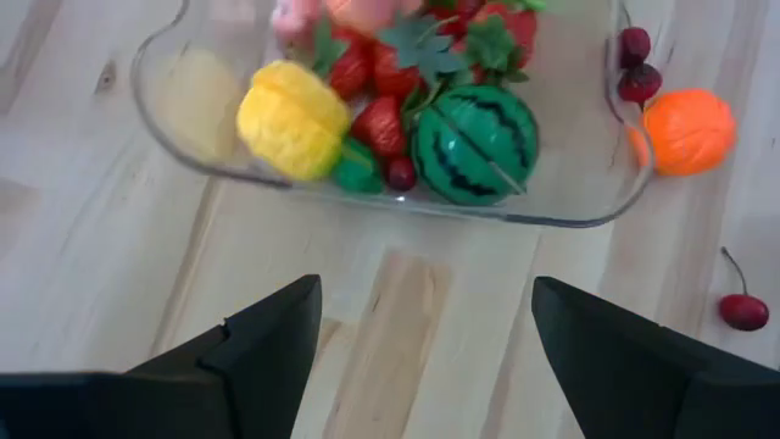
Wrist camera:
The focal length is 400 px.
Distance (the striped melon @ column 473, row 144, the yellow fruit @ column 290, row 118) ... 0.083m.
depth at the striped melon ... 0.178m.
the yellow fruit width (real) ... 0.049m.
